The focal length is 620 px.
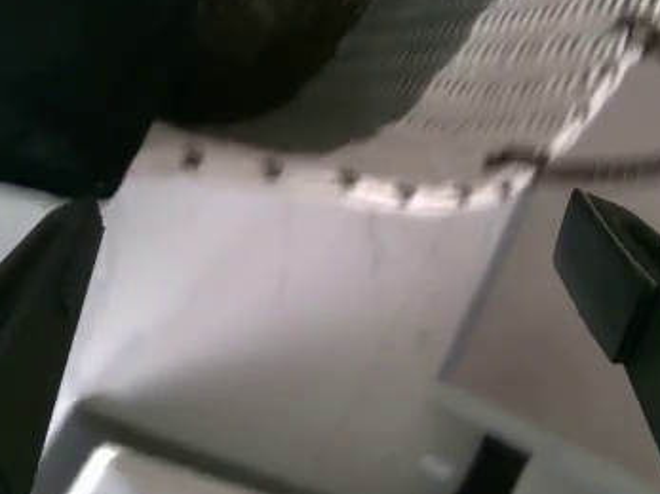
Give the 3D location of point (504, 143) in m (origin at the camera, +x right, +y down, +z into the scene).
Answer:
(0.097, -0.058, 0.350)

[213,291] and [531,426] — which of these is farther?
[531,426]

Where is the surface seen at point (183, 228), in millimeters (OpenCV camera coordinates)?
(-167, -21, 692)

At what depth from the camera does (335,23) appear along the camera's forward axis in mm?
601

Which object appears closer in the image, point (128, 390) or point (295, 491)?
point (128, 390)

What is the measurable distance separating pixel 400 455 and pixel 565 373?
11.80 inches

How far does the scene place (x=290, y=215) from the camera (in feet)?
2.547

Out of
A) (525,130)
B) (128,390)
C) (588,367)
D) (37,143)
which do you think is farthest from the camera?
(588,367)

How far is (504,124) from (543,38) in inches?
3.26

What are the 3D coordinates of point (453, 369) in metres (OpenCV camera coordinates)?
(0.198, 0.199, 1.027)

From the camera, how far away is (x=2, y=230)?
57.5cm

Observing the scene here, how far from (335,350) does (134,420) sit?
297mm

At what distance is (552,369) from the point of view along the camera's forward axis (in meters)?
0.933

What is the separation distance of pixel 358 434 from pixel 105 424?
0.410 metres

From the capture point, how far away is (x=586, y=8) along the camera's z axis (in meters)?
0.404

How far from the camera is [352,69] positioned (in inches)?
21.13

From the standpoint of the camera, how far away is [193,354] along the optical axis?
0.742 meters

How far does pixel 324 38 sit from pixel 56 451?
0.506 metres

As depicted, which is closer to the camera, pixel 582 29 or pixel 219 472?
pixel 582 29

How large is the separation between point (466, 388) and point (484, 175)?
75.0cm

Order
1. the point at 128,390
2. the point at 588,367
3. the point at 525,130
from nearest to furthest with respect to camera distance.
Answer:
1. the point at 525,130
2. the point at 128,390
3. the point at 588,367

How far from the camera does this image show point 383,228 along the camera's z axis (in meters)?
0.878

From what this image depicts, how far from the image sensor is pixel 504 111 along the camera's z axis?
38.3 cm
